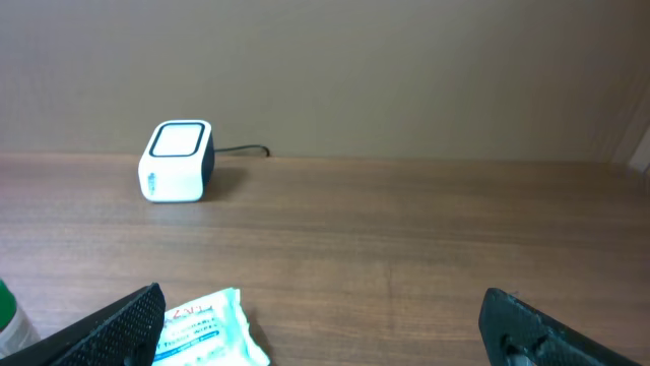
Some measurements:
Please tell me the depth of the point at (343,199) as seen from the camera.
49.3 centimetres or so.
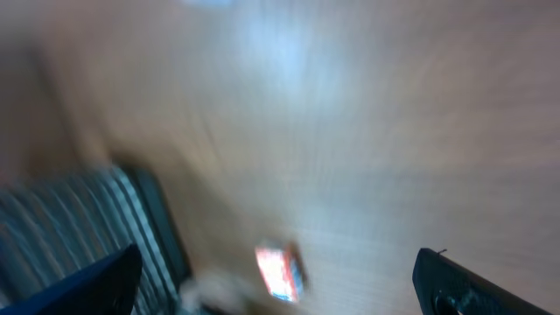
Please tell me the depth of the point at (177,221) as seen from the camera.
60.0 centimetres or so.
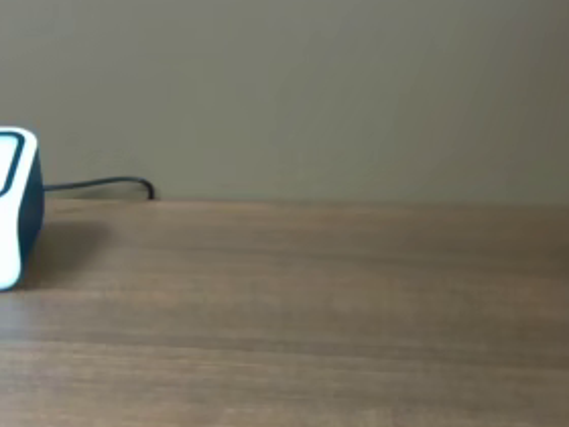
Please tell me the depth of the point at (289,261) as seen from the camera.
52.6 centimetres or so.
